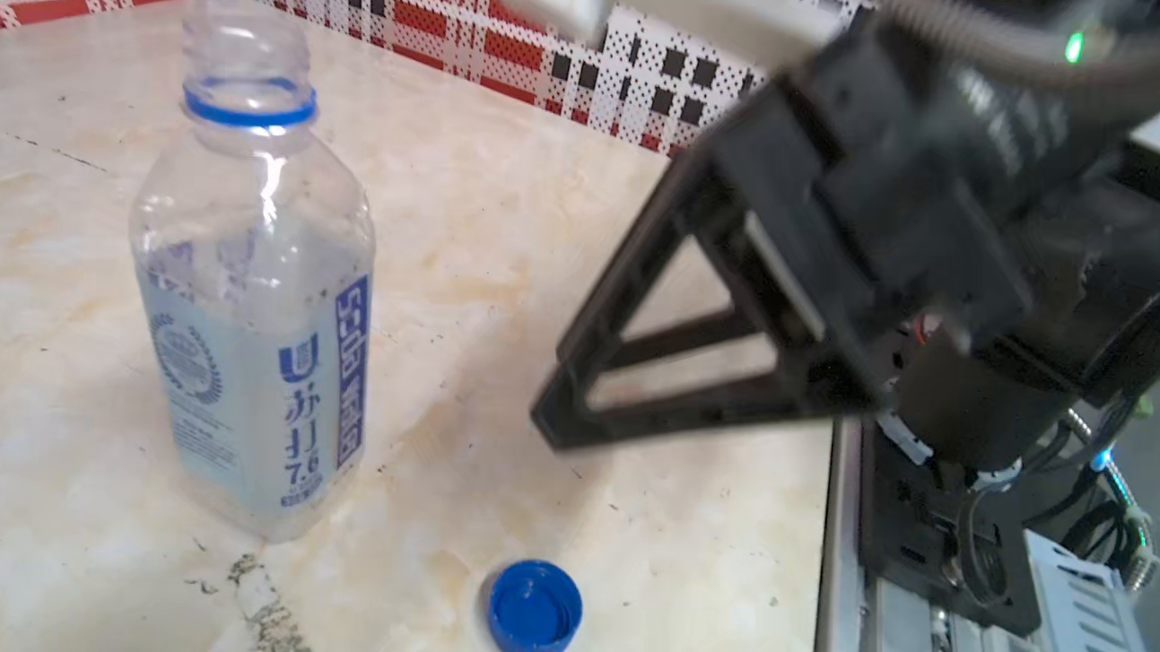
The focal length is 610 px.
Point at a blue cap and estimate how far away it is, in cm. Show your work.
Location: (530, 614)
Edge pixels: (489, 612), (581, 612)
Apparent size = 581 - 489 = 92 px
True size ≈ 3.3 cm
Depth = focal length * true size / apparent size = 610 * 3.3 / 92 = 21.9 cm
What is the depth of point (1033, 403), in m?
0.257
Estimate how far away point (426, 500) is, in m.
0.248
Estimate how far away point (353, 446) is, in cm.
23.0
